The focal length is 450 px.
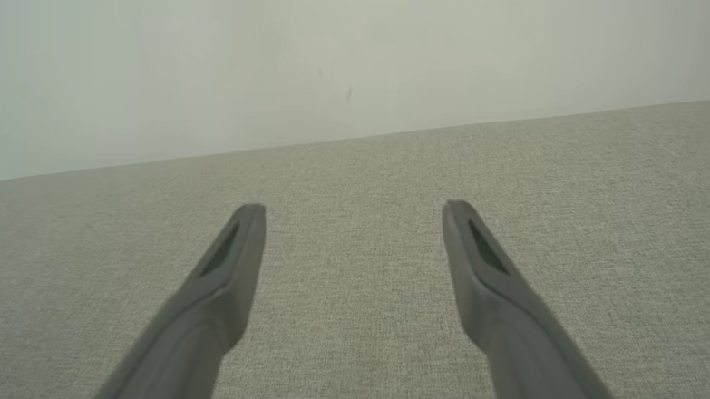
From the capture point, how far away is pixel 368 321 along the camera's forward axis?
23.3 cm

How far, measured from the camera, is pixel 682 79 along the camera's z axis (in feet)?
1.759

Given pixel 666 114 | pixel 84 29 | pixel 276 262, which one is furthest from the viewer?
pixel 84 29

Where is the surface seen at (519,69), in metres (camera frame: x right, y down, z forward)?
(0.210, -0.167, 0.561)

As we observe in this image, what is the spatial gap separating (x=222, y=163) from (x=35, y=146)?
474mm

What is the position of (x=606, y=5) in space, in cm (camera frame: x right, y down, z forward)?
(29.7, -22.9, 51.1)

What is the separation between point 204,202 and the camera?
1.238ft

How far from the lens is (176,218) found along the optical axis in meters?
0.359

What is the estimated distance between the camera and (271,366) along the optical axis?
221 mm

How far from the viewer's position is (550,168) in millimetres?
328

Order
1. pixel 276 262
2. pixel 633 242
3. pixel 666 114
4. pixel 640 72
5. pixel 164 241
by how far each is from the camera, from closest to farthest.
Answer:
1. pixel 633 242
2. pixel 276 262
3. pixel 164 241
4. pixel 666 114
5. pixel 640 72

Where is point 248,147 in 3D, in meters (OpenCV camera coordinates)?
(-0.158, -0.078, 0.671)

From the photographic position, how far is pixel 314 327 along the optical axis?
0.236m

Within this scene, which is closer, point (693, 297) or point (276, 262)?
point (693, 297)

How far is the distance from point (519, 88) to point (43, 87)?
68.7cm

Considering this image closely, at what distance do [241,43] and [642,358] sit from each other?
22.34 inches

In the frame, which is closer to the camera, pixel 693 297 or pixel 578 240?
pixel 693 297

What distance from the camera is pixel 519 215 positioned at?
0.283 m

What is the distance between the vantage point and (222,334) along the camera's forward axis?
0.278ft

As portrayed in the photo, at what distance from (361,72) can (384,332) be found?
1.437 ft

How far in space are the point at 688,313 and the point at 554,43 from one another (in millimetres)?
428

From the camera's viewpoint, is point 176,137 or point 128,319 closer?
point 128,319

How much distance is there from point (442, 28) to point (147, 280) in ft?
1.455
